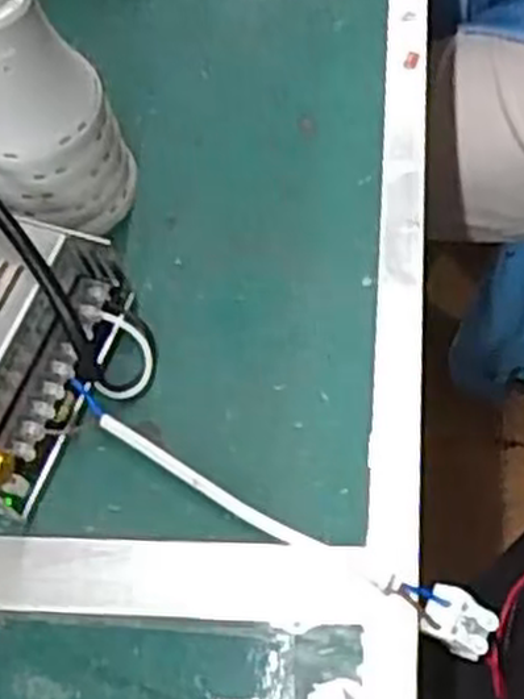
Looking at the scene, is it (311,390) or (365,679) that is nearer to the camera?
(365,679)

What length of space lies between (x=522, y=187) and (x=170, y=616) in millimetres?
431

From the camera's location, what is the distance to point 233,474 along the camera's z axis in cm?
41.6

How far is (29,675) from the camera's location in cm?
39.3

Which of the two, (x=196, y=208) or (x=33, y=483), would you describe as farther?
(x=196, y=208)

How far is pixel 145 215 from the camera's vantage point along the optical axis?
48.7 centimetres

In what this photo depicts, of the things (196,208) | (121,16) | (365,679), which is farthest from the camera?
(121,16)

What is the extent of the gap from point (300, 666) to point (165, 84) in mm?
300

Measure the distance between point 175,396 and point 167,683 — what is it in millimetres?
119

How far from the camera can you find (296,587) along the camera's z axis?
393 mm

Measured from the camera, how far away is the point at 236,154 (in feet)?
1.629

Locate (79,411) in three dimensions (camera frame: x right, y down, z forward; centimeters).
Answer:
(-7.7, 2.6, 42.9)

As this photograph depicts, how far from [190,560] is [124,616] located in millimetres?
33

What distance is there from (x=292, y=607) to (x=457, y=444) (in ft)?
2.586

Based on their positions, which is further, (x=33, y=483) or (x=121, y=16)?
(x=121, y=16)

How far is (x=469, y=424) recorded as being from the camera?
1.163 m

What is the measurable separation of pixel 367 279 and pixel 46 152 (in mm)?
150

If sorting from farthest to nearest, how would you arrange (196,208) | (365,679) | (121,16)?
(121,16) > (196,208) > (365,679)

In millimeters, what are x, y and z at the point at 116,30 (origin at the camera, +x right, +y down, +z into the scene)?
(-76, -169, 539)

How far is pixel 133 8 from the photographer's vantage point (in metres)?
0.549

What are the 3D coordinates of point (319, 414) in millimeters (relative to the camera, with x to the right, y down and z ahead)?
(25, 28, 428)

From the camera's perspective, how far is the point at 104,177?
46.2 cm

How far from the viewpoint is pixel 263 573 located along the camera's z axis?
0.398 meters
